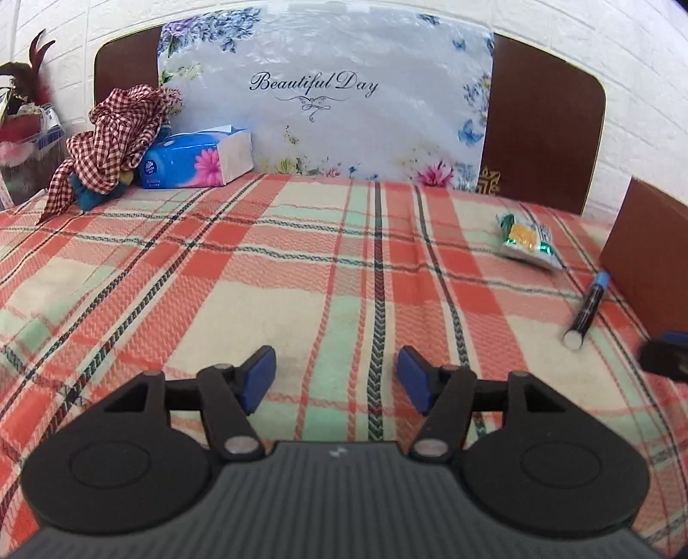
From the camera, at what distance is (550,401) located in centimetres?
7.0

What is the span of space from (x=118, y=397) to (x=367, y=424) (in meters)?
0.100

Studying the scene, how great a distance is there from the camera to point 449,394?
0.081m

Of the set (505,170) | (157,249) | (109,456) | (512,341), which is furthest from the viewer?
(505,170)

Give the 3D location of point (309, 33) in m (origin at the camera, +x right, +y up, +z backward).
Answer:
(-0.033, 0.315, -0.326)

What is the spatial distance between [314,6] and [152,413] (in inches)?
17.99

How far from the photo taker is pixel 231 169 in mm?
374

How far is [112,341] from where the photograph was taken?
15.4 cm

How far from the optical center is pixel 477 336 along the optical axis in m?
0.179

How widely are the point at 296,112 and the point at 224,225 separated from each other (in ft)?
0.696

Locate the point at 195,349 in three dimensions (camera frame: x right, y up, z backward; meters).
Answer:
(-0.075, -0.039, -0.159)

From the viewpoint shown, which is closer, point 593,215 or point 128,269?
point 128,269

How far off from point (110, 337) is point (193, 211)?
17.8cm

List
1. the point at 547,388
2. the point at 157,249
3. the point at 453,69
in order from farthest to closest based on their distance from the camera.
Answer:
the point at 453,69 → the point at 157,249 → the point at 547,388

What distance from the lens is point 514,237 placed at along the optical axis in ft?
0.851

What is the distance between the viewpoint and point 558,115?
1.101 ft

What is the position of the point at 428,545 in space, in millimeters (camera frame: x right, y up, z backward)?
(14, -41, -35)

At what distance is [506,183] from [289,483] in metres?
0.473

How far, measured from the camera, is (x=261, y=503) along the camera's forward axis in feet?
0.145

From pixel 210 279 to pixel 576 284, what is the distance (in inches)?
12.35

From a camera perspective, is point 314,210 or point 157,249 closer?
point 157,249

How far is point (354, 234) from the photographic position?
10.77 inches

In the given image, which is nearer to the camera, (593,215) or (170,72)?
(170,72)
